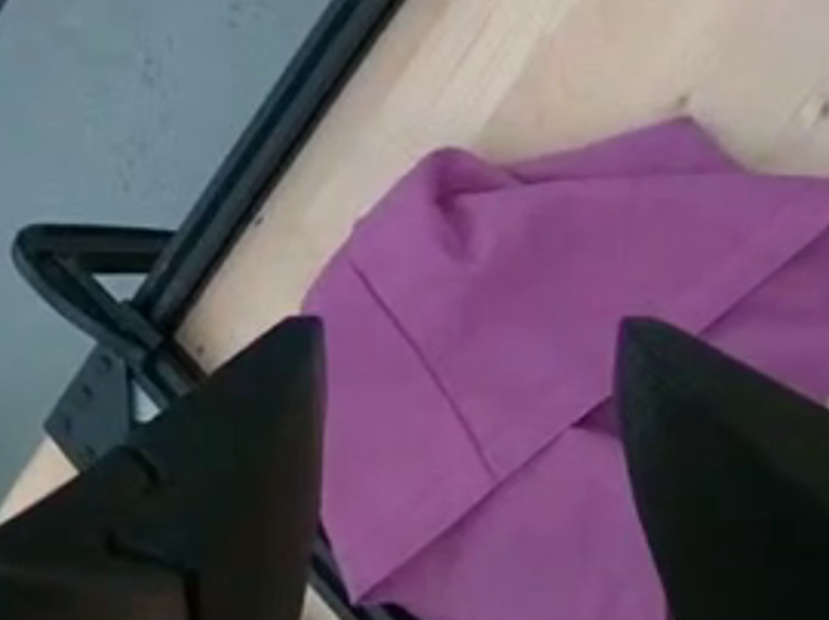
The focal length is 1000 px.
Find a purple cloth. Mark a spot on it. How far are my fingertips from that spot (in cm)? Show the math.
Where the fingertips would meet: pixel (478, 371), depth ≈ 11.0 cm
Purple cloth: pixel (495, 265), depth ≈ 37.3 cm
Forward = object depth - fingertip depth = 37.3 - 11.0 = 26.3 cm
Right of the fingertips ≈ 3.1 cm
Down from the fingertips ≈ 0.6 cm
Straight-line distance = √(forward² + right² + down²) = √(26.3² + 3.1² + 0.6²) = 26.5 cm
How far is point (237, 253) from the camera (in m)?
0.470
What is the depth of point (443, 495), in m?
0.374
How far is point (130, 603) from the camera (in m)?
0.049
